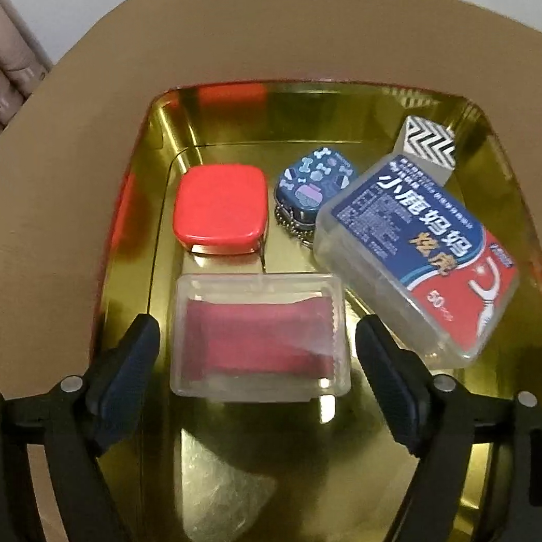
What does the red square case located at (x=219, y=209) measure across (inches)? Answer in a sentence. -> The breadth of the red square case located at (x=219, y=209) is about 1.8in.
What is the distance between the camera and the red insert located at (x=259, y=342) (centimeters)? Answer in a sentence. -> The camera is separated from the red insert located at (x=259, y=342) by 12.3cm.
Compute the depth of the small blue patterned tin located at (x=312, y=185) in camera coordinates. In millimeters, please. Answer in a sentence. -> Along the camera's viewing axis, the small blue patterned tin located at (x=312, y=185) is 149mm out.
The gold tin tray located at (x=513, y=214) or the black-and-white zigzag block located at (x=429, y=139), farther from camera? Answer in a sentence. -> Ranking the gold tin tray located at (x=513, y=214) and the black-and-white zigzag block located at (x=429, y=139) by depth, the farther comes out as the black-and-white zigzag block.
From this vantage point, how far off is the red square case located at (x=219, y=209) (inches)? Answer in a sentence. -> The distance between the lens and the red square case located at (x=219, y=209) is 6.1in.
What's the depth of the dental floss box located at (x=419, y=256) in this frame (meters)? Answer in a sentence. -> The dental floss box located at (x=419, y=256) appears at a camera distance of 0.119m.
